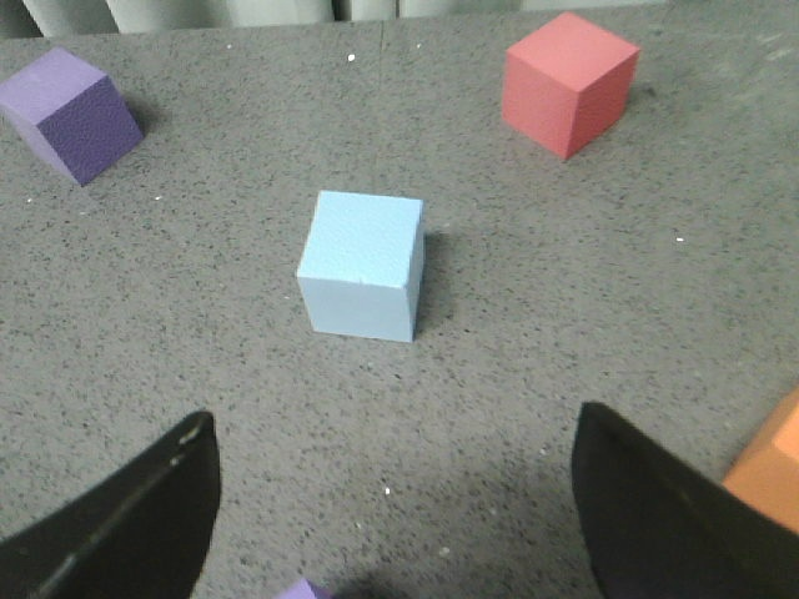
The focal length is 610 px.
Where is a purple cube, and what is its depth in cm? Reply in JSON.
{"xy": [65, 106], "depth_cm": 40.9}
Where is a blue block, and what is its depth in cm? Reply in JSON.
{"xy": [358, 273], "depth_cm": 31.7}
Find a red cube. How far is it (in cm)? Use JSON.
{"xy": [569, 71], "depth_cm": 39.1}
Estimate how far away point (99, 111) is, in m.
0.432
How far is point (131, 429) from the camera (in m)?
0.345
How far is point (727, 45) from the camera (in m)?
0.482
